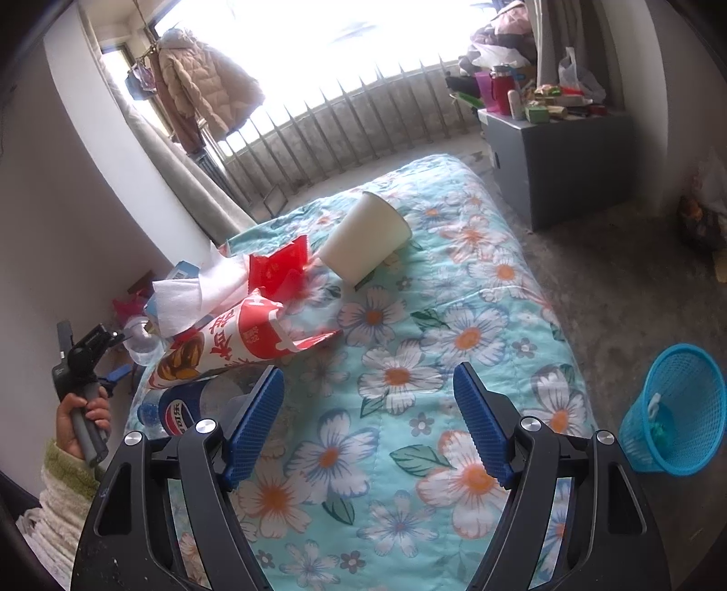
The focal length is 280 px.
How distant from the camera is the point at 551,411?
5.69 inches

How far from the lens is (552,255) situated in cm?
79.8

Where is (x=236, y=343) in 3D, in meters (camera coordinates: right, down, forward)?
(-0.091, 0.030, 0.172)

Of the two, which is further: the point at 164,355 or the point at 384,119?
the point at 384,119

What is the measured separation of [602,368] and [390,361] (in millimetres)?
652

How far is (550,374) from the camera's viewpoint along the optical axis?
160 millimetres

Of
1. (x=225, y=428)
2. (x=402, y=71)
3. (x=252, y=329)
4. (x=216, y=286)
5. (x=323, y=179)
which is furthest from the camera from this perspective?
(x=323, y=179)

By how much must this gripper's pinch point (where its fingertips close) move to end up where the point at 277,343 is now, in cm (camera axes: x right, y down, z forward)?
(-6.3, -0.7, 4.5)

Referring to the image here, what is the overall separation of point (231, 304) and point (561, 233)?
3.443 ft

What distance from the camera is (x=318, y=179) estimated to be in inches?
85.22

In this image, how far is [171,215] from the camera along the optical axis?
101.0 cm

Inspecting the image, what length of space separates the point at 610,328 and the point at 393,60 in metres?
2.010

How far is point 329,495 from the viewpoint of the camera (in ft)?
0.521

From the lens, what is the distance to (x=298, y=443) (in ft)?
0.641

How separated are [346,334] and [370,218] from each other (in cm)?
11.2

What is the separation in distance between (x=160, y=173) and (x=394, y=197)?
127.1 centimetres

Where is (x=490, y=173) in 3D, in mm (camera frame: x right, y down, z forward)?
(621, -660, 1268)

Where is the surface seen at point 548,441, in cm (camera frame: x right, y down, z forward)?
(4.8, 3.9, 5.8)

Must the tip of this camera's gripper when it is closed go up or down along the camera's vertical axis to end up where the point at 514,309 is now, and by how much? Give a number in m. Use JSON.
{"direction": "up", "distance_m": 0.028}

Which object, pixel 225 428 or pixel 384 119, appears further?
pixel 384 119

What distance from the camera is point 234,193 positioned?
67.36 inches

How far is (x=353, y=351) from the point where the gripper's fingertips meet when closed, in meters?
0.116

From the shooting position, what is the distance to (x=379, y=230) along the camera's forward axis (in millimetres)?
262

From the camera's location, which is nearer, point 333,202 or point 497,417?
point 497,417

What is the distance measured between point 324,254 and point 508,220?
968mm

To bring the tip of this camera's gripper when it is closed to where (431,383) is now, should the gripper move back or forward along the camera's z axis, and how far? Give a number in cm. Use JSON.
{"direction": "forward", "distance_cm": 6.8}

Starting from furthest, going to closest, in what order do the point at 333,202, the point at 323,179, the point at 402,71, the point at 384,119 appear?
the point at 323,179 > the point at 384,119 > the point at 402,71 > the point at 333,202
